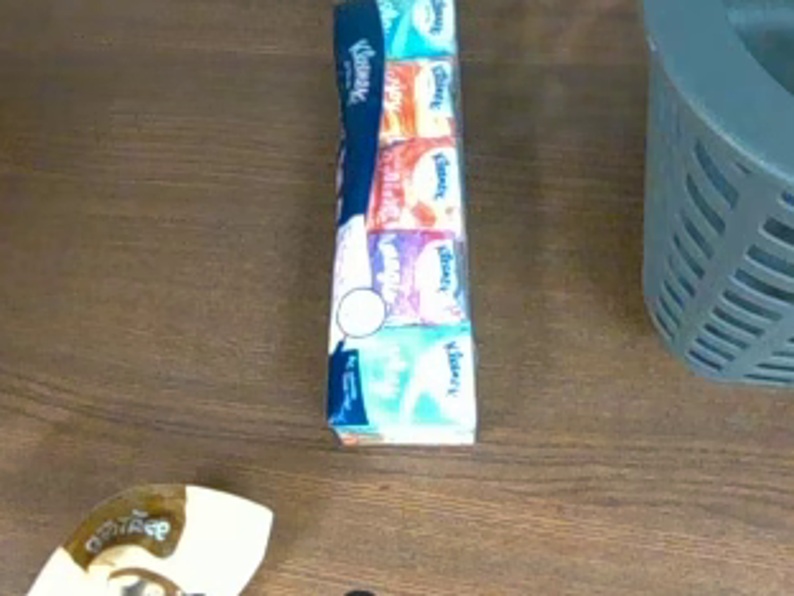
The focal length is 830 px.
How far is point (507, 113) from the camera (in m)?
0.518
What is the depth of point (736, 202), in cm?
25.1
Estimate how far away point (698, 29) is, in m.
0.237
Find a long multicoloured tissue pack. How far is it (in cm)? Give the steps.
Position in the image: (400, 309)
Edges: (339, 213), (464, 213)
Size in pixels = 464 − 339 = 125 px
True size ≈ 6.7 cm
Distance = focal length × true size / size in pixels = 830 × 6.7 / 125 = 44.5 cm
